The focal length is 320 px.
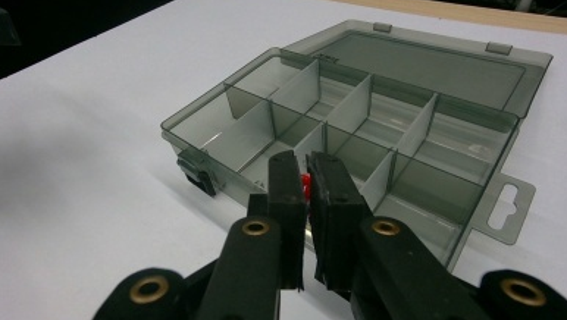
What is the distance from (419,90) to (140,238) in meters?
0.214

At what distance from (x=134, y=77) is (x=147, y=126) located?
0.105 meters

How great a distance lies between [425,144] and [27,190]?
31.7 cm

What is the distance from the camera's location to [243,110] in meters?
0.262

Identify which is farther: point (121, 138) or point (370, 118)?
point (121, 138)

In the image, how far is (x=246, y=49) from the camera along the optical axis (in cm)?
38.0

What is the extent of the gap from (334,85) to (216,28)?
24.0 cm

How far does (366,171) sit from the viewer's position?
212 millimetres

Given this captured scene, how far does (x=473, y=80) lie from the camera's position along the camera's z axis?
0.283m

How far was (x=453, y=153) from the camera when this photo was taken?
0.230m

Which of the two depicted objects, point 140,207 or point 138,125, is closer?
point 140,207

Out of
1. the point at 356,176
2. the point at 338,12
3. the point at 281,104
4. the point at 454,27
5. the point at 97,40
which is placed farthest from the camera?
the point at 97,40

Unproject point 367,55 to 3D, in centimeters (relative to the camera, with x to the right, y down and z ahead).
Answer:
(8.7, -10.9, 33.1)

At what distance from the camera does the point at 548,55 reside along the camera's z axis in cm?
27.8

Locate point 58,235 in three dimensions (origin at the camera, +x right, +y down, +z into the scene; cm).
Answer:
(-15.8, 5.3, 21.9)

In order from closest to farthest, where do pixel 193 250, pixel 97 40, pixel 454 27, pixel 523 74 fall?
1. pixel 193 250
2. pixel 523 74
3. pixel 454 27
4. pixel 97 40

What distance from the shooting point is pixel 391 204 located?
20.6 cm

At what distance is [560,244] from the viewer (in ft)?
0.588

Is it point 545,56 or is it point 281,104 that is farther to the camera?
point 545,56

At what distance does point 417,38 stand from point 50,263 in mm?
379

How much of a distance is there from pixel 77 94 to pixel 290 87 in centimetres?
26.0

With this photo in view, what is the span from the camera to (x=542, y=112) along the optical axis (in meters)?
0.252

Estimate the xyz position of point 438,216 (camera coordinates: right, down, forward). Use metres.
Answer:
(0.094, 0.034, 0.196)
